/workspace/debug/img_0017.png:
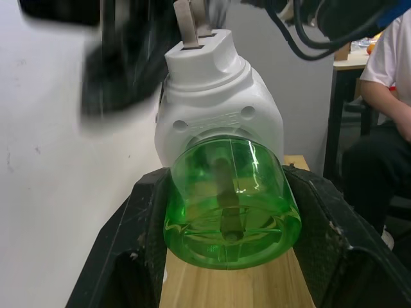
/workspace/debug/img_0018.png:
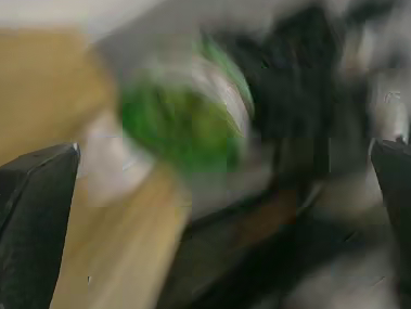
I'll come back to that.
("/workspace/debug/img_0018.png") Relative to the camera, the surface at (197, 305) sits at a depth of 875 millimeters.
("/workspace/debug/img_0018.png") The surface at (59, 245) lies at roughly 89 millimeters from the camera.
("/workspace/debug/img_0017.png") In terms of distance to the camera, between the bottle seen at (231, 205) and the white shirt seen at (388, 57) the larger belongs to the white shirt.
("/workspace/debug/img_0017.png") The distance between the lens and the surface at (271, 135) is 92 millimeters.
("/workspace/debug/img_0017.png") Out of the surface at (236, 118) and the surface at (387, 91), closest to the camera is the surface at (236, 118).
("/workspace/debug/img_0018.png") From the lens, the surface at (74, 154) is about 103 millimeters away.
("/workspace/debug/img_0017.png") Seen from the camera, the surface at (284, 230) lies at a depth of 75 millimeters.
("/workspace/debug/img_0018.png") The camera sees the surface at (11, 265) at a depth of 65 millimeters.
